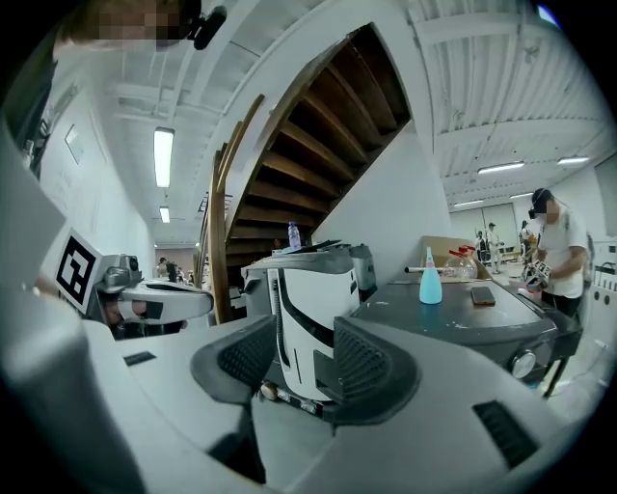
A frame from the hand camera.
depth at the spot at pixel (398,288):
63.5 cm
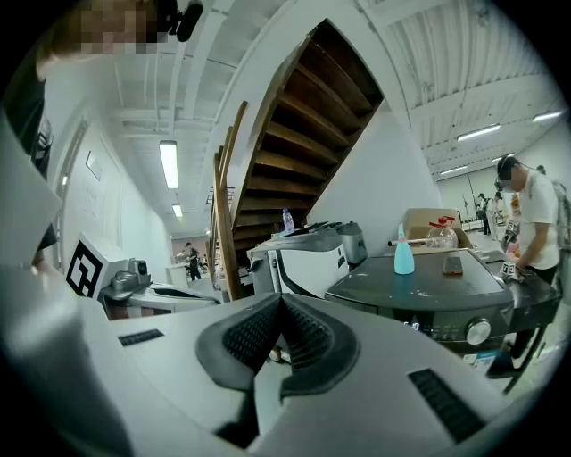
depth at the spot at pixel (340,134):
135.4 cm
